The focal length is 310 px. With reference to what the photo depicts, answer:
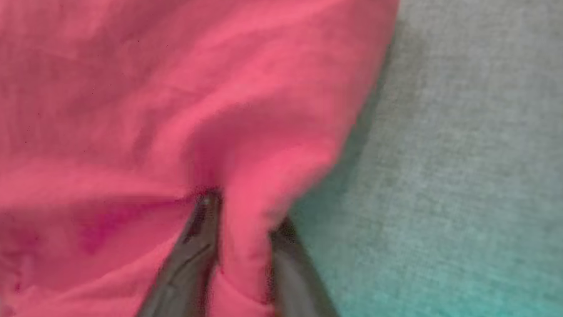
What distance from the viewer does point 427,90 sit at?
0.315ft

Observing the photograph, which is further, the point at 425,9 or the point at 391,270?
the point at 425,9

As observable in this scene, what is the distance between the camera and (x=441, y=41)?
0.103m

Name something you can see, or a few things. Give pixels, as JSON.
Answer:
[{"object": "garment", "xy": [116, 81]}]

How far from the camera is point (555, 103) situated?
0.275ft

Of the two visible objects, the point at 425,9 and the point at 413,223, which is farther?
the point at 425,9

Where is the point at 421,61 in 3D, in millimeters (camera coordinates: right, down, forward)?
(42, -29, 101)

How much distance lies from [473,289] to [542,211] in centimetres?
2.3

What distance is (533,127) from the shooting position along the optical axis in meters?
0.083

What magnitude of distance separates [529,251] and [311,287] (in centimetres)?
4.8

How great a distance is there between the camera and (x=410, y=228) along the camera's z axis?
3.15 inches

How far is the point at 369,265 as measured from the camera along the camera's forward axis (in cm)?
7.9

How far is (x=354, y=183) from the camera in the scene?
0.089 m

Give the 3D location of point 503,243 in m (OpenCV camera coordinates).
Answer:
(0.049, 0.019, 0.073)

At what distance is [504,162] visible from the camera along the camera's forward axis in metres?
0.081

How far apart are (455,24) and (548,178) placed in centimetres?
5.4

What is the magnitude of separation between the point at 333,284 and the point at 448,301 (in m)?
0.025

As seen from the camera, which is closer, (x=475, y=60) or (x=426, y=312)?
(x=426, y=312)
